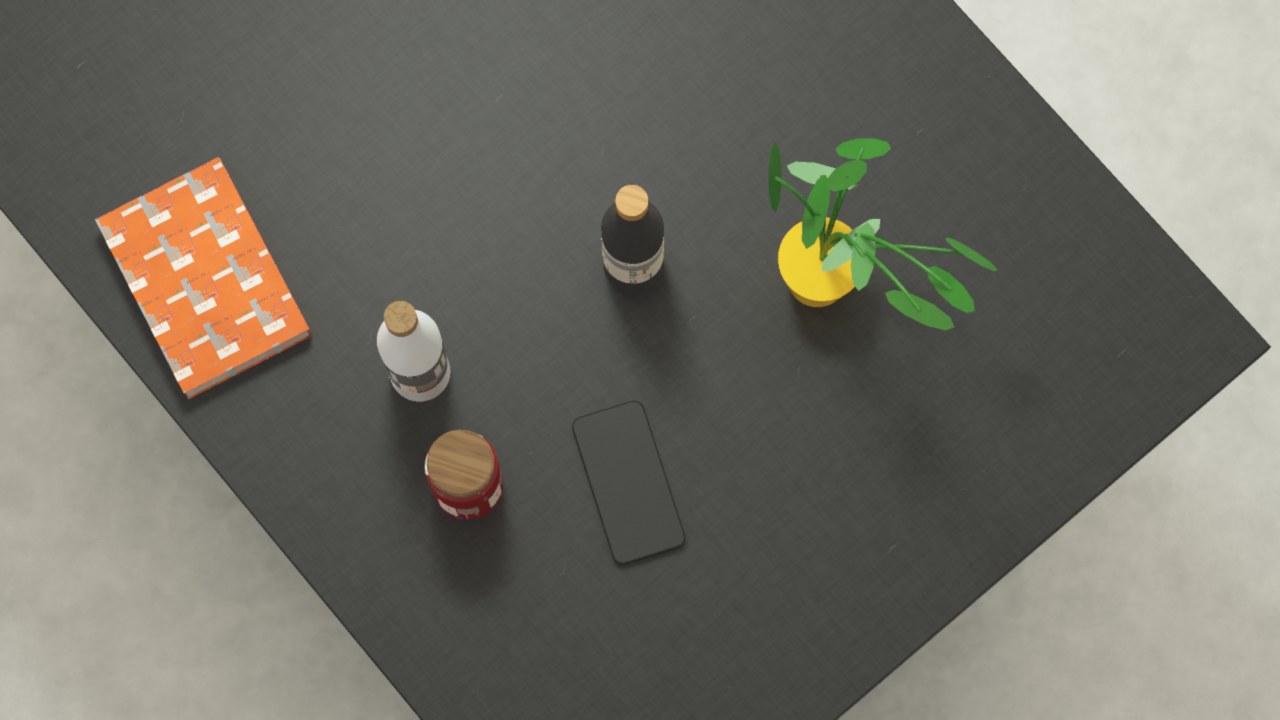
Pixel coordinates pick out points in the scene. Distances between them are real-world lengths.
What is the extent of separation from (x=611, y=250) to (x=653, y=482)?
0.793ft

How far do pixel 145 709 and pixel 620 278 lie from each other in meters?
1.065

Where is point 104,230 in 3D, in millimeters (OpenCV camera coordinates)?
(-532, -129, 2830)

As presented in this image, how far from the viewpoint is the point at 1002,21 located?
3.714 m

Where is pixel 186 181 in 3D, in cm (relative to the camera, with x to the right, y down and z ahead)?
(-45.2, -17.8, 284.1)

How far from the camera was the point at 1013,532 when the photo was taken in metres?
2.788

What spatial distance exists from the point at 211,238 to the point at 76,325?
0.855 meters

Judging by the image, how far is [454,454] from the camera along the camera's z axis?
268.0cm

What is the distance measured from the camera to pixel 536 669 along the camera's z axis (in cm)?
276.0

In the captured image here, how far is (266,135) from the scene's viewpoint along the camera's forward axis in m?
2.881

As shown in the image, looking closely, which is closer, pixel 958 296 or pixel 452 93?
pixel 958 296

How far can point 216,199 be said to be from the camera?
283.7 centimetres

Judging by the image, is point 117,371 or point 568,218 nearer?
point 568,218

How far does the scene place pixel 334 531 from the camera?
279.1 cm

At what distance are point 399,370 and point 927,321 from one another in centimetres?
50.7

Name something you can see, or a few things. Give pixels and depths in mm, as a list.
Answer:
- phone [628, 482]: 2792 mm
- jar [464, 474]: 2676 mm

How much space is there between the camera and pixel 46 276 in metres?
3.642

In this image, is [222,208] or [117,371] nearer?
[222,208]
